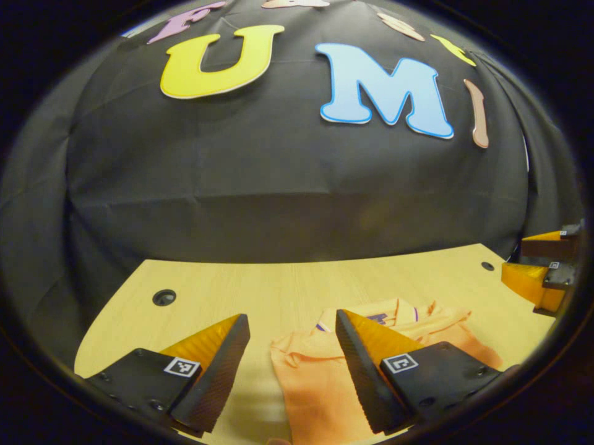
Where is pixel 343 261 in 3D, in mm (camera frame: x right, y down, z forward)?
(117, 109, 476)

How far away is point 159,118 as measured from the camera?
333 mm

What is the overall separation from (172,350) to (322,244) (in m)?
0.427

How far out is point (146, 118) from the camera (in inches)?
12.80

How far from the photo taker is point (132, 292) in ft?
0.993

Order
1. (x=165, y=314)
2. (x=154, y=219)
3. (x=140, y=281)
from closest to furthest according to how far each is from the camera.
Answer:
(x=165, y=314)
(x=140, y=281)
(x=154, y=219)

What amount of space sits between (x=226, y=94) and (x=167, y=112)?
0.156 meters

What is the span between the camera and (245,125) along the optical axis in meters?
0.367

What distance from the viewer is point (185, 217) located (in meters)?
0.428

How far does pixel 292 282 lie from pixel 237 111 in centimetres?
43.6

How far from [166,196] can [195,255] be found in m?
0.191

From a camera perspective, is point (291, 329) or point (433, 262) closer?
point (291, 329)

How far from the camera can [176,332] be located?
9.45 inches

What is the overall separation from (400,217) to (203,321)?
0.514 meters

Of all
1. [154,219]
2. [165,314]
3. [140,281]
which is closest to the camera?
[165,314]

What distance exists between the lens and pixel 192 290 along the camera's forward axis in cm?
35.1

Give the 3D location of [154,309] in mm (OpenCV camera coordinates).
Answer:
(-276, 192, 276)

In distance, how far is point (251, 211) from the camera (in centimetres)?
43.2

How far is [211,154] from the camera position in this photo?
383 mm

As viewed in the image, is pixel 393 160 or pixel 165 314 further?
pixel 393 160

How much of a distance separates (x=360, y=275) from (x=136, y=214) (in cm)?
60.6

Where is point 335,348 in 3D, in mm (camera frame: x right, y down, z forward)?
(58, 207, 228)
